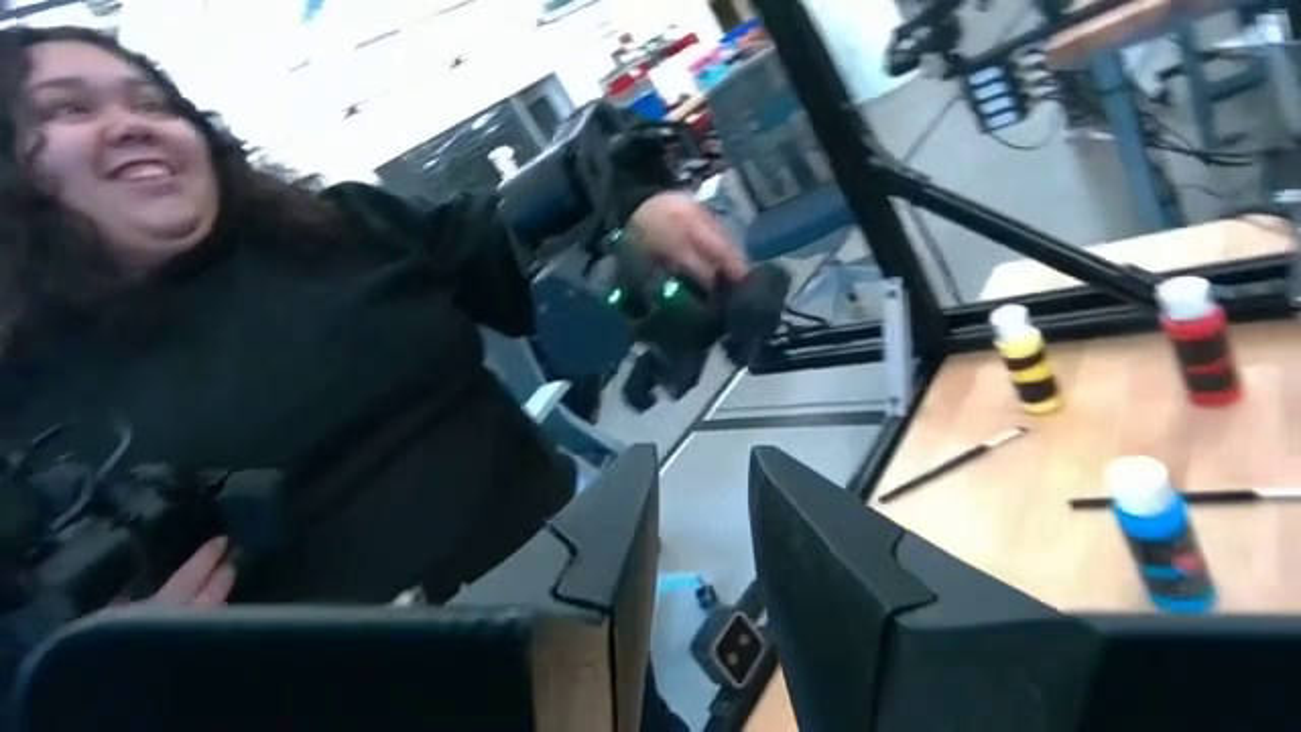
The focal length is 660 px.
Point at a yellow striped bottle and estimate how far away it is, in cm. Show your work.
Pixel: (1019, 338)
Edge pixels: (1004, 305), (1050, 412)
Apparent size = sqrt((1050 - 1004)^2 + (412 - 305)^2) = 116 px
Real size ≈ 10.5 cm
Depth = focal length * real size / apparent size = 660 * 10.5 / 116 = 59.7 cm
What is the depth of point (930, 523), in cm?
55.3
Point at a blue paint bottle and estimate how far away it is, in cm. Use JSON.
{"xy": [1149, 505], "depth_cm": 36.1}
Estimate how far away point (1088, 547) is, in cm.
45.5
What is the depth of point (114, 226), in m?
0.509
